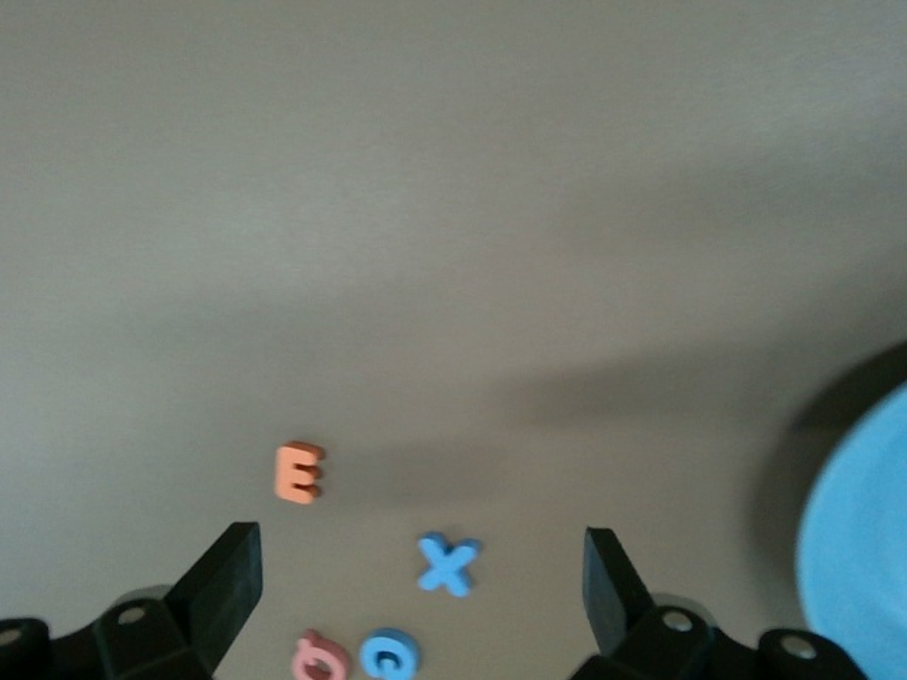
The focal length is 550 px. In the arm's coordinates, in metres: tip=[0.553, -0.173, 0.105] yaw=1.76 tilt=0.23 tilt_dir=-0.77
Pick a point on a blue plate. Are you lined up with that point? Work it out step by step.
Blue plate: pixel (852, 546)
Going straight down, the gripper lands at: (479, 422)
Error right in the image: about 0.171 m
Error up in the image: about -0.050 m
Image right, in the arm's axes = (cos(yaw), sin(yaw)) = (cos(1.76), sin(1.76)) = (-0.188, 0.982)
Image up, in the arm's axes = (-sin(yaw), cos(yaw)) = (-0.982, -0.188)
Move = error right * image right + error up * image up = 0.171 * (-0.188, 0.982) + (-0.050) * (-0.982, -0.188) = (0.017, 0.177) m
Target = tip + move = (0.553, -0.173) + (0.017, 0.177) = (0.570, 0.004) m
Length of the move = sqrt(0.017^2 + 0.177^2) = 0.178 m
Lined up (within 0.02 m)? 0.178 >= 0.02, so no
